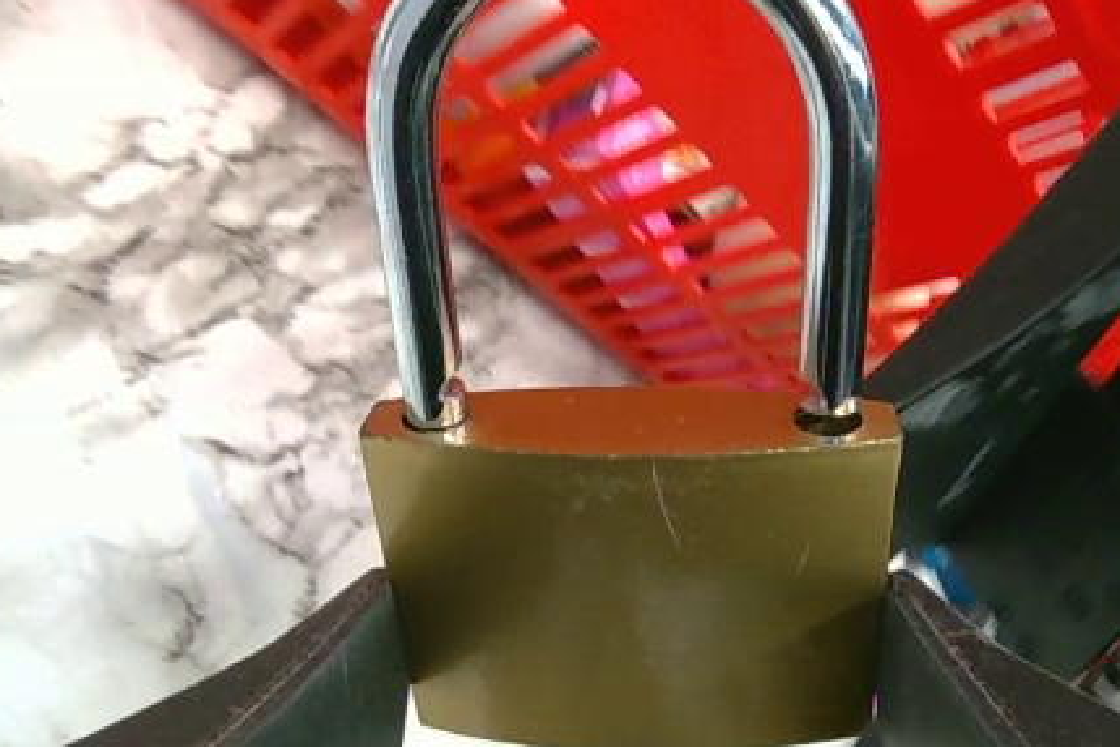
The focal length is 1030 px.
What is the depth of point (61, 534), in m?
0.243
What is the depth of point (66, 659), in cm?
23.9
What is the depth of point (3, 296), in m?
0.244
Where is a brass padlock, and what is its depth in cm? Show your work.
Position in the image: (635, 570)
Edge pixels: (392, 308), (865, 308)
Apparent span = 865 - 392 = 473 px
Real span: about 5.5 cm
Distance from the camera = focal length * real span / apparent span = 1030 * 5.5 / 473 = 12.0 cm
